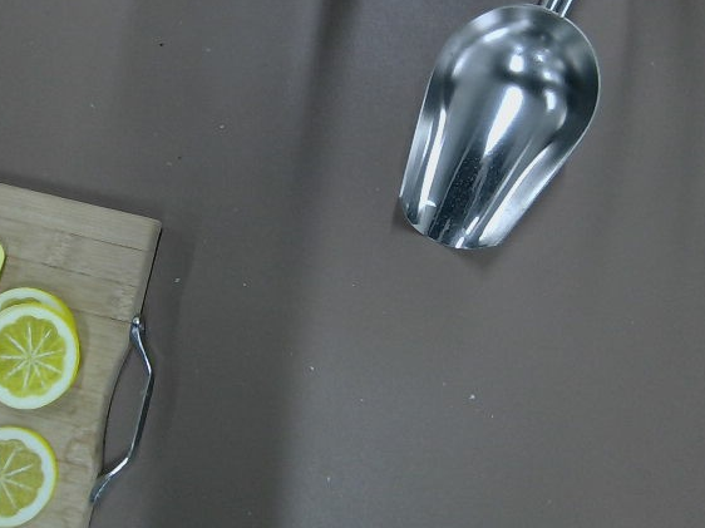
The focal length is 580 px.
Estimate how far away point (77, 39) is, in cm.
38.2
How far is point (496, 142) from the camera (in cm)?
34.8
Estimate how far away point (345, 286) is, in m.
0.372
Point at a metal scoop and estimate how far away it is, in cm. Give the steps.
Pixel: (511, 98)
Opposite edges: (441, 53), (593, 111)
Size in the image = √((593 - 441)² + (111 - 53)²) = 163 px
Actual size ≈ 9.5 cm
Distance from the camera = focal length · actual size / size in the image = 580 · 9.5 / 163 = 33.8 cm
